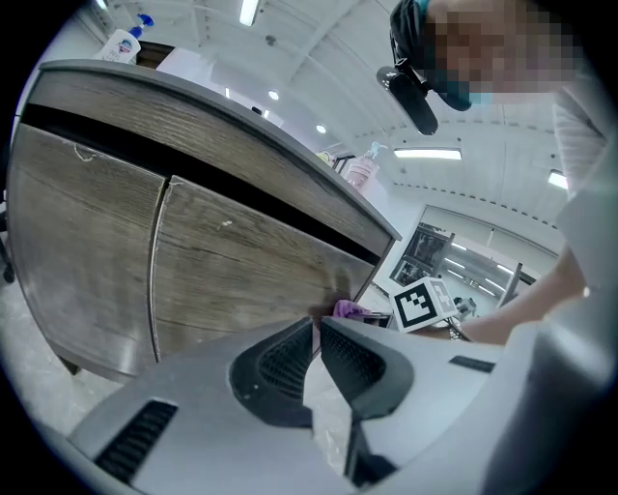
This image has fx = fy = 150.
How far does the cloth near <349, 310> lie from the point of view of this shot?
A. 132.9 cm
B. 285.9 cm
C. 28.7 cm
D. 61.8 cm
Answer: C
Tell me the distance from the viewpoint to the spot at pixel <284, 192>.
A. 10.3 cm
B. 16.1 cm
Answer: B
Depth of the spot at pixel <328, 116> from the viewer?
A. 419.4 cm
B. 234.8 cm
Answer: B
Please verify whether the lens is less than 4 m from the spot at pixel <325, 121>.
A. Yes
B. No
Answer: A
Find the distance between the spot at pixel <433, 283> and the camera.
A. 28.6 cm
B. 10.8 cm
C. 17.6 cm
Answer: C
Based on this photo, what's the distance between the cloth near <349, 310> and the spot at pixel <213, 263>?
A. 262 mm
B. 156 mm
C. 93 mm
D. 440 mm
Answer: A
